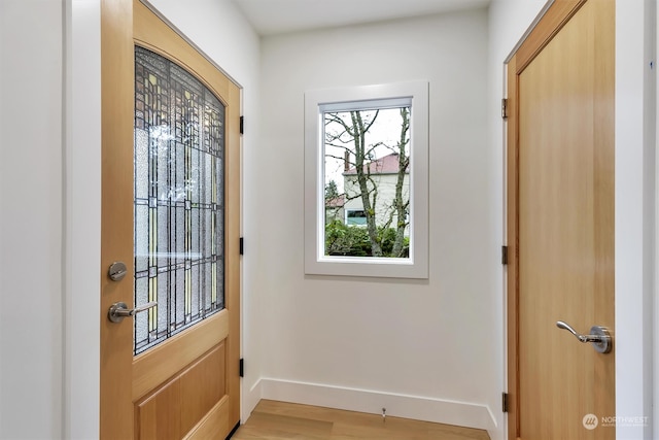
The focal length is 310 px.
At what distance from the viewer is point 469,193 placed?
1816 millimetres

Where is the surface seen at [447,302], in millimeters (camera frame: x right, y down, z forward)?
(704, 492, 1854)

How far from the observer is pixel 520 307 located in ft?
4.73

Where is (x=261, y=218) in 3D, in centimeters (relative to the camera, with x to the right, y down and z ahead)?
(-46, -1, 208)

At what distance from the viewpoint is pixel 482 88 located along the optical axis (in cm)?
181

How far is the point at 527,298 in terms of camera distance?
1.37 meters

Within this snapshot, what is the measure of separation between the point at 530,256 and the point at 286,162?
1453mm

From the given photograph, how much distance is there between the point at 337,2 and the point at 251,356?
217 cm

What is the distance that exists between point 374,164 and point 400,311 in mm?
953

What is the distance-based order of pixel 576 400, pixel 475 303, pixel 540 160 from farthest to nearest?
pixel 475 303 → pixel 540 160 → pixel 576 400

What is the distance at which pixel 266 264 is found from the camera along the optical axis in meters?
2.09

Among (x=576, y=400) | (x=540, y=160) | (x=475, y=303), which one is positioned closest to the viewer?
(x=576, y=400)

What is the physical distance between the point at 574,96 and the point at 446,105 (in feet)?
2.85

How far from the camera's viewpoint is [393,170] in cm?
202

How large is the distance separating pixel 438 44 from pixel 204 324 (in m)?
2.02

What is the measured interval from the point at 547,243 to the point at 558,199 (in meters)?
0.19

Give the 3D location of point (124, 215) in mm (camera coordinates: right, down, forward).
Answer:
(-666, -13, 1007)

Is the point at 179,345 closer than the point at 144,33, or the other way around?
the point at 144,33

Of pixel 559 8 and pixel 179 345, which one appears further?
pixel 179 345

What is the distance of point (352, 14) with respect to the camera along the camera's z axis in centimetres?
185

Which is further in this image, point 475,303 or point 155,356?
point 475,303

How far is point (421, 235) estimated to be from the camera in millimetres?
1873

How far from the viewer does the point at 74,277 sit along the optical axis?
806 millimetres
